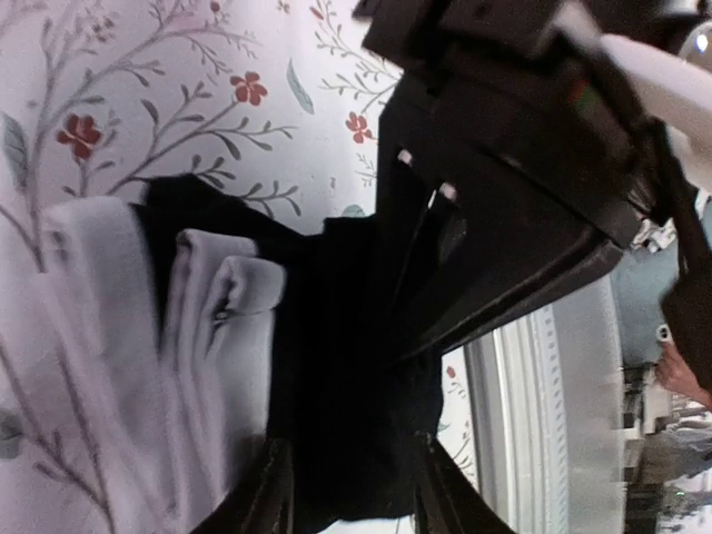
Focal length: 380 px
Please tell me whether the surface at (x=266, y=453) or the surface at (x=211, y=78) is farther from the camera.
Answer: The surface at (x=211, y=78).
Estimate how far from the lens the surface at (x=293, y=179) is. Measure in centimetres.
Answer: About 14.9 centimetres.
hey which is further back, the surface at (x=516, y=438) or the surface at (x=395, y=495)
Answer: The surface at (x=516, y=438).
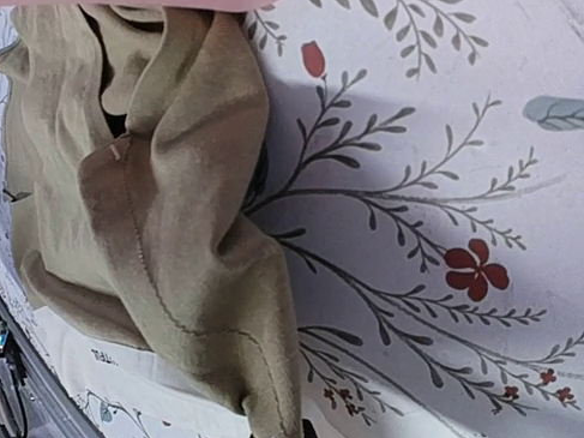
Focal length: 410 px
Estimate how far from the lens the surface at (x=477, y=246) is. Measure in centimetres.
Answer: About 8.2 centimetres.
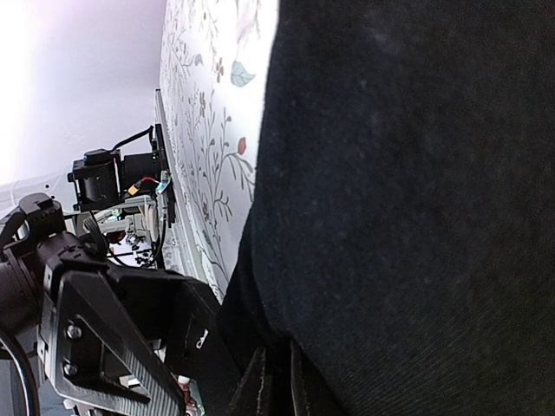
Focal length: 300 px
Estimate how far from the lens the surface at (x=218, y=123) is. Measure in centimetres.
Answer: About 15.9 centimetres.
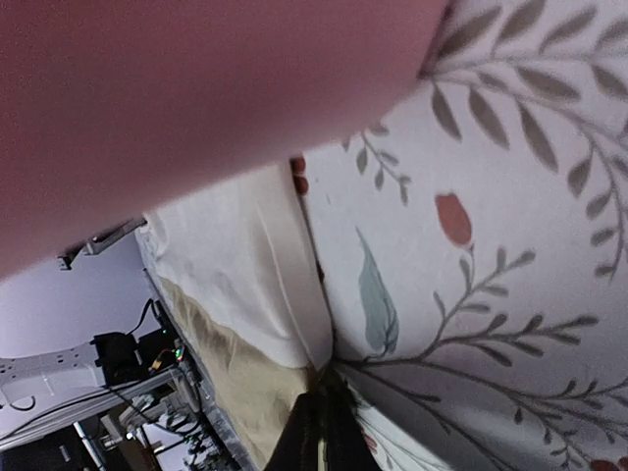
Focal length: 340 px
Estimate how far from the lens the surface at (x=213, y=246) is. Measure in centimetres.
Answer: About 14.7 centimetres.
